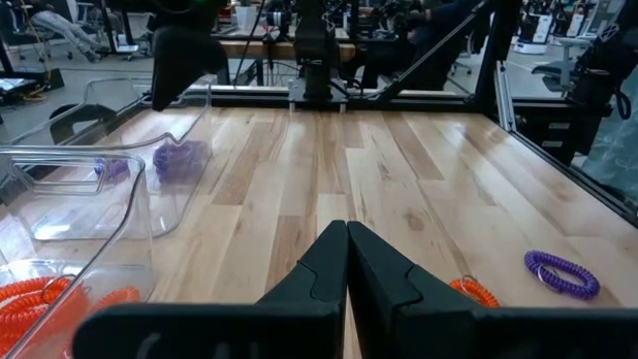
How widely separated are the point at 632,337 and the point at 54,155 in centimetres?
34.2

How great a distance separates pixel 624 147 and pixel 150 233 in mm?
2951

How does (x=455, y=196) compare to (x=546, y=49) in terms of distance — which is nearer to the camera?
(x=455, y=196)

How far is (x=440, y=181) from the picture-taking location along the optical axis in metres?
0.451

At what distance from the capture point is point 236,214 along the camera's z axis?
14.58 inches

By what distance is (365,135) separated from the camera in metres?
0.585

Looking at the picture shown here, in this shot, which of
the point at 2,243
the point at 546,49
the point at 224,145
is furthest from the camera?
the point at 546,49

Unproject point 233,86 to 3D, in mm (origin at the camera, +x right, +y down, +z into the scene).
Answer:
(-193, -212, 761)

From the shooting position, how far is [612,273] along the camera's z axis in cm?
29.9

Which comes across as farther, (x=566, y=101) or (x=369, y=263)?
(x=566, y=101)

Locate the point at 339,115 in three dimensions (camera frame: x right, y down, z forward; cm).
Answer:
(4.1, -13.2, 68.4)

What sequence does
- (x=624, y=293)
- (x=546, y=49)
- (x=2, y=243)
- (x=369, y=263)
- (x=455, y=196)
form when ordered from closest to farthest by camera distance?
(x=369, y=263) → (x=624, y=293) → (x=2, y=243) → (x=455, y=196) → (x=546, y=49)

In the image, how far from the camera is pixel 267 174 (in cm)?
45.3

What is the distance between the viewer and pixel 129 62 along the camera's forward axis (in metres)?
3.761

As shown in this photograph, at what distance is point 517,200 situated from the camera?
409 mm

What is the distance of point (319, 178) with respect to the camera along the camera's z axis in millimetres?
445

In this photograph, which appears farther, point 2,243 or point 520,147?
point 520,147

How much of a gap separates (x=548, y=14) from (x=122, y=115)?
387.0cm

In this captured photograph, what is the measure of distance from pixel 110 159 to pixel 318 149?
1.000ft

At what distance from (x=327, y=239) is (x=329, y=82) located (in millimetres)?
650

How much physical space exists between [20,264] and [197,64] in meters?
0.237

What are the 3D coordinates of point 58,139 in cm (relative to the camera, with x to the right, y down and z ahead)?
(-41.4, -6.3, 52.8)

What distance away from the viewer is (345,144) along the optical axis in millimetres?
550
